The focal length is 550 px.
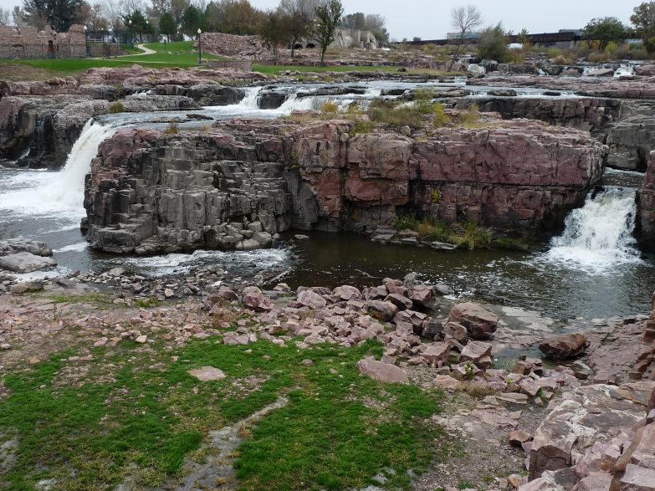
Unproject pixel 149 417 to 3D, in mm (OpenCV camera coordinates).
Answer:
(-3181, 3076, 9584)

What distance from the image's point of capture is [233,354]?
12189 mm

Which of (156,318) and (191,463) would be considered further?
(156,318)

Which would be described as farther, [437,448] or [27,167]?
[27,167]

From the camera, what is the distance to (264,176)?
24100mm

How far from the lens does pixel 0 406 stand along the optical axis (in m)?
9.78

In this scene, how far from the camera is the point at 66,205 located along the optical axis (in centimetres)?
2649

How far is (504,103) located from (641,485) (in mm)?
27191

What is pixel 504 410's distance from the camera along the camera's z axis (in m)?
10.5

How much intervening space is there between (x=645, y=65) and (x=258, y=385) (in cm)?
4662

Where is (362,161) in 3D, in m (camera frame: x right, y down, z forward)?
(1.49, -3.59, 24.02)

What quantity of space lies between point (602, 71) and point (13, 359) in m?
46.0

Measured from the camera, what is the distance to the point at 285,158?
2449 centimetres

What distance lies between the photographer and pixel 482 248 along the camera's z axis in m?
22.8

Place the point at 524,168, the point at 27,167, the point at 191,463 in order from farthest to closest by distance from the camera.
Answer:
the point at 27,167
the point at 524,168
the point at 191,463

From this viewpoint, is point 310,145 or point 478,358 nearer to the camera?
point 478,358

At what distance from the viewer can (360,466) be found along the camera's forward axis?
8.57 metres

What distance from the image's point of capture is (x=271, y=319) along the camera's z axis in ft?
47.6

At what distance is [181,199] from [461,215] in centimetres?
1181

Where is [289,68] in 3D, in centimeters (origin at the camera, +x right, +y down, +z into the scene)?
(-382, -1734, 5456)

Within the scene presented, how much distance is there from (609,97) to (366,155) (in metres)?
15.6

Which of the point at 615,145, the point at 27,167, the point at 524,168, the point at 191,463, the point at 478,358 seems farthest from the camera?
the point at 27,167

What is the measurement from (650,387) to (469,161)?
1528cm
